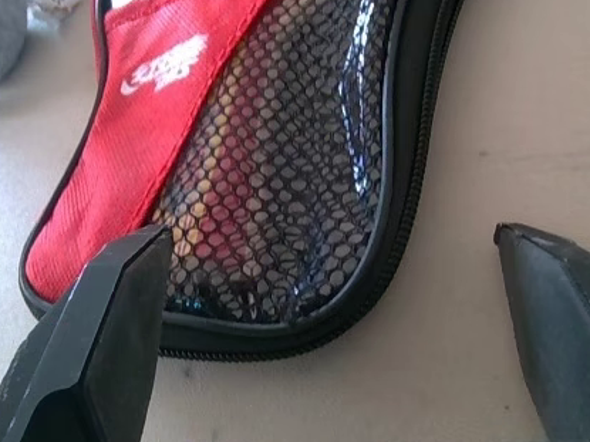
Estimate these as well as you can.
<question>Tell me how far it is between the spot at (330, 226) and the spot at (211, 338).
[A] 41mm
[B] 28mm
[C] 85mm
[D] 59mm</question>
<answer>[A]</answer>
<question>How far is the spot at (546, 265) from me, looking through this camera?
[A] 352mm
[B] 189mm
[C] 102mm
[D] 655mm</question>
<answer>[C]</answer>
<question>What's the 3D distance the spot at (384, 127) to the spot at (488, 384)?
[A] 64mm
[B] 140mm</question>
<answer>[A]</answer>
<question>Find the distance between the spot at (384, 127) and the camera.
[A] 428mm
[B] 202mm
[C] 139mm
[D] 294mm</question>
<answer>[C]</answer>
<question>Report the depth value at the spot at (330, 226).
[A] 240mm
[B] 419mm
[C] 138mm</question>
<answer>[C]</answer>
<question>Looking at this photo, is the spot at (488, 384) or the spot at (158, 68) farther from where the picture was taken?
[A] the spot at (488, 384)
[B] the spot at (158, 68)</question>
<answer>[B]</answer>
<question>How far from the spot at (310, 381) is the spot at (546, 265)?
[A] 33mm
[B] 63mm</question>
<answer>[B]</answer>
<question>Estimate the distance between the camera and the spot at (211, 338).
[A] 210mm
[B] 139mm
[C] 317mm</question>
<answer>[B]</answer>
